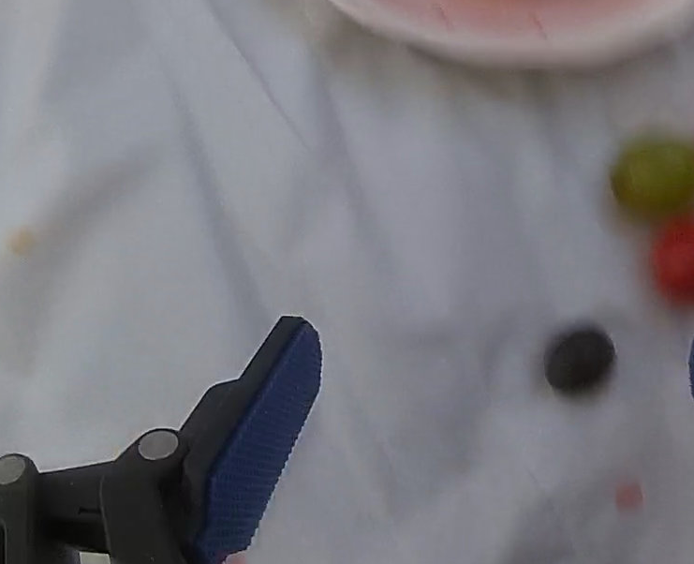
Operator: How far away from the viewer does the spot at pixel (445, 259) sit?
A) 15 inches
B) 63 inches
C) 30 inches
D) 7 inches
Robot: D)
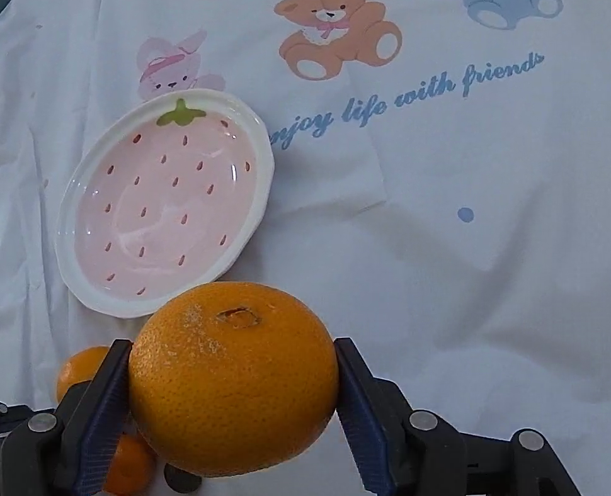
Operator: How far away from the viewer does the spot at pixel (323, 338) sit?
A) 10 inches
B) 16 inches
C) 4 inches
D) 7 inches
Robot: C)
